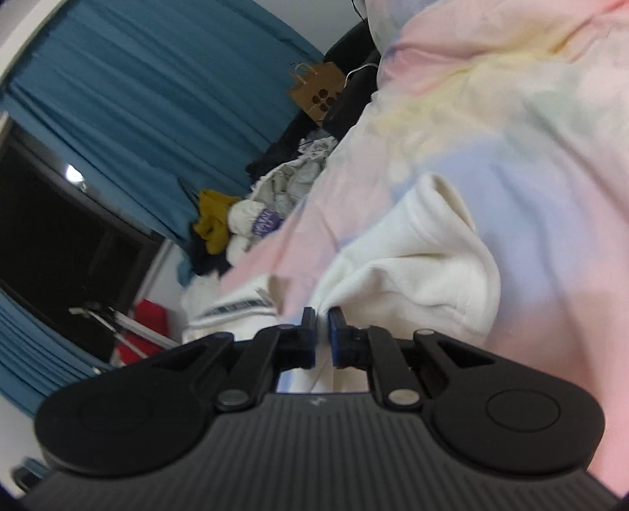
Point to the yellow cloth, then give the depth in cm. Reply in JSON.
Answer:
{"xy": [212, 220], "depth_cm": 115.1}

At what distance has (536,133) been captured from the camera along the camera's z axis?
23.9 cm

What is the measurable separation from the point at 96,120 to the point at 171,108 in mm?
429

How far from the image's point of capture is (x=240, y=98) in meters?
1.379

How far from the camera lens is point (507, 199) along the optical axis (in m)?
0.253

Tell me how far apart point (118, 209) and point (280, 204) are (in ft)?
3.673

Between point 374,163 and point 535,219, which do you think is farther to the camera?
point 374,163

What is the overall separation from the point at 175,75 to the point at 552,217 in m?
1.638

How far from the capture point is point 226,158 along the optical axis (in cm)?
142.7

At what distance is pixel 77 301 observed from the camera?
1355mm

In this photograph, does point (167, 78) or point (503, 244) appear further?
point (167, 78)

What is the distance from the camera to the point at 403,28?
0.528 metres

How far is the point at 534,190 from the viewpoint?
227 mm

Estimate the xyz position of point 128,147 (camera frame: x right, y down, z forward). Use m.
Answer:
(-0.967, -0.498, 1.180)

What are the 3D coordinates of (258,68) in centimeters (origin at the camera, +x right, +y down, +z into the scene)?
(-34.1, -97.2, 136.6)

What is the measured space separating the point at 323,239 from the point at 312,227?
0.048m

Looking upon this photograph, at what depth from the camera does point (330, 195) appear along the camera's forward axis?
536 mm

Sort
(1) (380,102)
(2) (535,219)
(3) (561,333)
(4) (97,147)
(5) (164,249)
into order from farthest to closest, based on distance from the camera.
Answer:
(5) (164,249) → (4) (97,147) → (1) (380,102) → (2) (535,219) → (3) (561,333)
